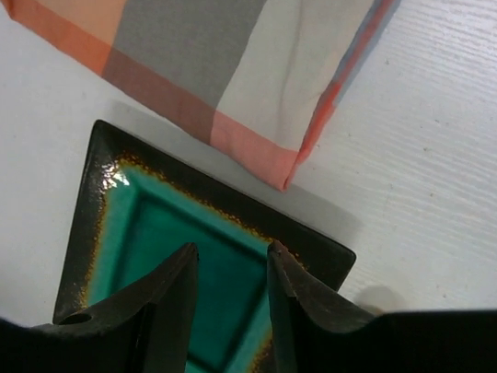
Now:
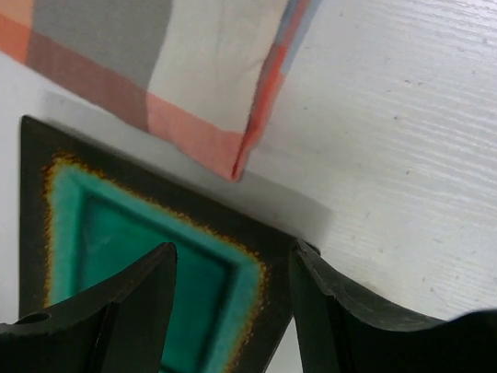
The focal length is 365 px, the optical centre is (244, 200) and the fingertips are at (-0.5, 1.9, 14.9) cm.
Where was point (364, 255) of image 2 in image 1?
[388, 262]
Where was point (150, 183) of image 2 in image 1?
[208, 188]
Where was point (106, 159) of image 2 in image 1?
[169, 163]
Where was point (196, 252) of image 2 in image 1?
[239, 252]
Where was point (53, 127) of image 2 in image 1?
[123, 132]
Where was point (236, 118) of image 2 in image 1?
[293, 139]
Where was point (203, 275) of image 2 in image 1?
[244, 273]
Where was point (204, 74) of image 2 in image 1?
[269, 100]
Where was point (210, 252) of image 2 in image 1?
[253, 252]
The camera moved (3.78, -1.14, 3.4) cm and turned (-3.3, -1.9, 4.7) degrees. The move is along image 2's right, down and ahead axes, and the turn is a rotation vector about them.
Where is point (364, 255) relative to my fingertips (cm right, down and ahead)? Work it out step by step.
Same point in image 1: (388, 262)
Lens distortion: small
With the camera's turn undone = (388, 262) rotated by (3.3, 1.9, -4.7) degrees = (405, 229)
Parallax in x = 405 - 364 = 41 px
Pixels from centre = 405 - 244 = 161 px
Depth = (focal length * move right - pixels from centre * move ahead) / parallax = (365 * 3.78 - 161 * 3.4) / 41 = (1379.7 - 547.4) / 41 = 832.3 / 41 = 20.3 cm
Right of the camera = (x - centre x) * depth / focal length = (364 - 244) * 20.3 / 365 = 6.7 cm
Down from the camera = (y - centre y) * depth / focal length = (255 - 200) * 20.3 / 365 = 3.1 cm
Offset = (right, down, depth) - fingertips = (6.7, 3.1, 20.3) - (-0.5, 1.9, 14.9) = (7.2, 1.2, 5.4) cm
Between the fingers? no
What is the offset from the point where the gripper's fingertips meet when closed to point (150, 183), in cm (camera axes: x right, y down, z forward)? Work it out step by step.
Same point in image 1: (208, 188)
Lens distortion: small
With the camera's turn undone = (208, 188) rotated by (3.3, 1.9, -4.7) degrees = (218, 169)
Parallax in x = 218 - 150 = 68 px
Pixels from centre = 218 - 244 = -26 px
Depth = (focal length * move right - pixels from centre * move ahead) / parallax = (365 * 3.78 - (-26) * 3.4) / 68 = (1379.7 - (-88.4)) / 68 = 1468.1 / 68 = 21.6 cm
Right of the camera = (x - centre x) * depth / focal length = (150 - 244) * 21.6 / 365 = -5.6 cm
Down from the camera = (y - centre y) * depth / focal length = (183 - 200) * 21.6 / 365 = -1.0 cm
Offset = (right, down, depth) - fingertips = (-5.6, -1.0, 21.6) - (-0.5, 1.9, 14.9) = (-5.1, -2.9, 6.7) cm
Between the fingers? no
